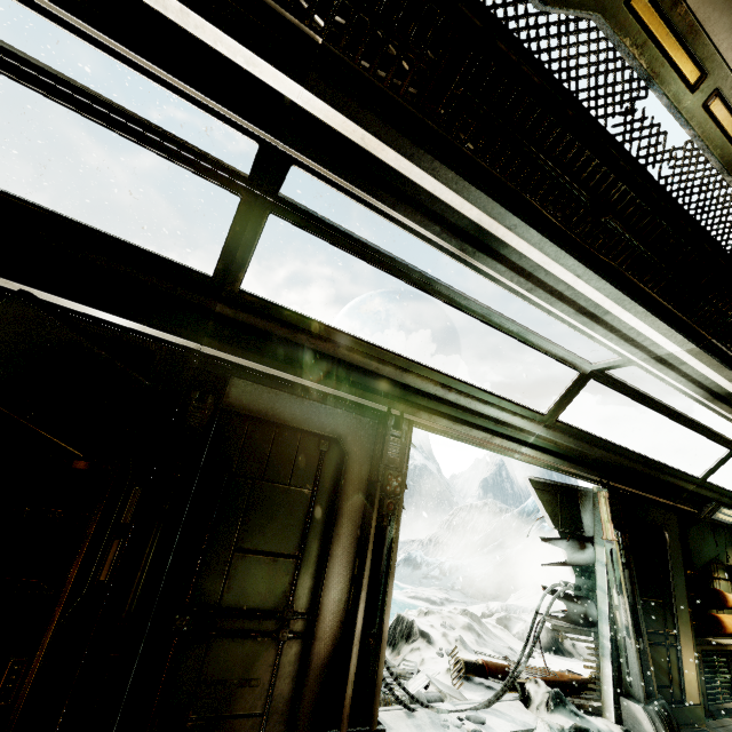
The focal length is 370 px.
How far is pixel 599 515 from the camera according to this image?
5.00 metres

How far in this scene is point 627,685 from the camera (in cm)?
427

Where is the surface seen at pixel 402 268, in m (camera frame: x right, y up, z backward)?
(0.28, 0.76, -2.84)

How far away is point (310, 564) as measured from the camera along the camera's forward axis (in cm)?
290

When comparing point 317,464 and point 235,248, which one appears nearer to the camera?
point 235,248

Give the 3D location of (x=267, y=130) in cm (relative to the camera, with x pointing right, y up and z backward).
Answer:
(-53, 125, -195)

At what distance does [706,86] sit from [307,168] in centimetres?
215

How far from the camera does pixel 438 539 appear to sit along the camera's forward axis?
87.6ft

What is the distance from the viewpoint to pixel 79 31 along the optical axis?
1.66m

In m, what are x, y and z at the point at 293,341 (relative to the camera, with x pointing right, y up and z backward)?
(-0.58, 0.20, -2.94)

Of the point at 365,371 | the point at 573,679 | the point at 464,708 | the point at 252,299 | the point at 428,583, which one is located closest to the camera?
the point at 252,299

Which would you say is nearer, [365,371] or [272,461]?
[272,461]

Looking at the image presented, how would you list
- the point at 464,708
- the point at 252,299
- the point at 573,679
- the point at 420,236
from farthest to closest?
the point at 573,679, the point at 464,708, the point at 252,299, the point at 420,236

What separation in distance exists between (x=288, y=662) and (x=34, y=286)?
3114mm

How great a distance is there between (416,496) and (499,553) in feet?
104

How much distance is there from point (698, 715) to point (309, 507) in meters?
6.09

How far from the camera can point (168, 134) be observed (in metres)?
2.09

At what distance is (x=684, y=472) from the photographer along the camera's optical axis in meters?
5.36

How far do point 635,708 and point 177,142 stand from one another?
6.86 m

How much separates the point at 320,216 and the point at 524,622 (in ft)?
34.1

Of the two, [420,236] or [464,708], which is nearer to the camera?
[420,236]

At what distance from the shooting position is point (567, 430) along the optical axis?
14.0 ft

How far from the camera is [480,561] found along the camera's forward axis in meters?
18.7
